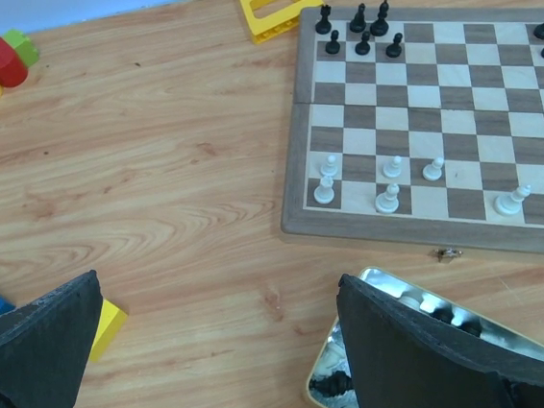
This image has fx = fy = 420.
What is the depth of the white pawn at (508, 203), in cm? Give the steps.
Actual size ~ 3.1 cm
Endpoints: (495, 210), (528, 195)
Size in the image = sqrt((528 - 495)**2 + (210 - 195)**2) = 36 px
Depth = focal length * actual size / size in the image = 420 * 3.1 / 36 = 36.2 cm
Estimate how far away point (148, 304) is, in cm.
38.3
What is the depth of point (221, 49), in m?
0.50
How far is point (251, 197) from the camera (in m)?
0.41
